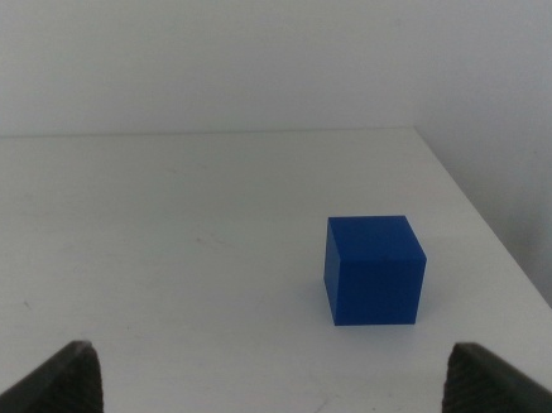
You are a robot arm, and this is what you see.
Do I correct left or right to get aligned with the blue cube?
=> right
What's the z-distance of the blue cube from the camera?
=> approx. 34.1cm
